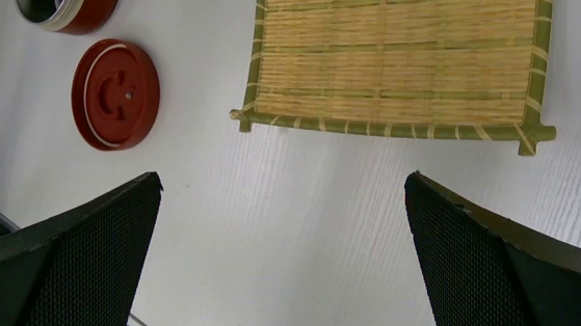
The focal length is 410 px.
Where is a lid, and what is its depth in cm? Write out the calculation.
Pixel: (115, 96)
Opposite edges: (115, 39), (115, 150)
Size in the image = 150 − 39 = 111 px
True size ≈ 11.5 cm
Depth = focal length × true size ÷ size in the image = 410 × 11.5 ÷ 111 = 42.5 cm
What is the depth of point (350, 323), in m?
0.307
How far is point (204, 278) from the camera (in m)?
0.376
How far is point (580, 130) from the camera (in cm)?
23.9
